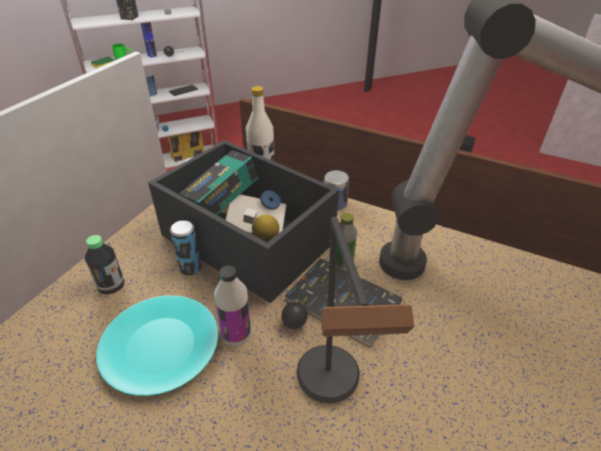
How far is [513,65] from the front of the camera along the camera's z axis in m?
4.24

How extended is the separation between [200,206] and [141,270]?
0.22 m

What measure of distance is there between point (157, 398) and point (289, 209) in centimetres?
56.7

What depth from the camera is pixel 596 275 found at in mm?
1100

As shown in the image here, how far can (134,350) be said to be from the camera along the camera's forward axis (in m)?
0.92

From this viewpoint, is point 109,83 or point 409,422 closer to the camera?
point 409,422

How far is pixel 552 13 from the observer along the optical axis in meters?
4.30

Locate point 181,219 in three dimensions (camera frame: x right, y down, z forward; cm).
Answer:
(-28.5, -1.5, 108.2)

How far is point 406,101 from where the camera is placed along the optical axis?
3619 mm

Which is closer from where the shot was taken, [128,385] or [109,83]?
[128,385]

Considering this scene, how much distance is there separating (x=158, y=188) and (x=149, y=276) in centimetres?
21.2

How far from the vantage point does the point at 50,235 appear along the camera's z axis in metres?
1.30

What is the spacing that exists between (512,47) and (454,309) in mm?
554

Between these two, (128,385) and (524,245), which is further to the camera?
(524,245)

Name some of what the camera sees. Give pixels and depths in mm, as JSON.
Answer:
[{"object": "plate", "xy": [157, 345], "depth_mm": 934}, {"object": "can", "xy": [185, 247], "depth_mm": 1027}]

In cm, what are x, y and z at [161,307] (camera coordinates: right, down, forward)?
(-30.6, 18.2, 99.9)

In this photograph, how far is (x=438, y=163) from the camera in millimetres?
895

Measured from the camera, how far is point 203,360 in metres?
0.89
